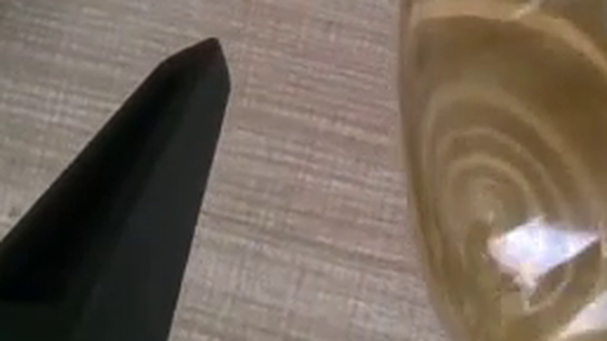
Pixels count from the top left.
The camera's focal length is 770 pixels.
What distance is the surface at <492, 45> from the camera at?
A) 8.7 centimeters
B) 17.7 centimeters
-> B
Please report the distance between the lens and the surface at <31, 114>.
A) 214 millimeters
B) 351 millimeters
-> A
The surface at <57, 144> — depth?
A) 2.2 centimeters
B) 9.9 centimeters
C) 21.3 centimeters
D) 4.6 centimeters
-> C
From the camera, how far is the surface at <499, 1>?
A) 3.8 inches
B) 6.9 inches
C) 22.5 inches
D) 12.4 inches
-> B
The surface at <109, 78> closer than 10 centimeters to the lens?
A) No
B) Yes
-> A
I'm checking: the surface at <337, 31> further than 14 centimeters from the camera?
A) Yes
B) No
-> A
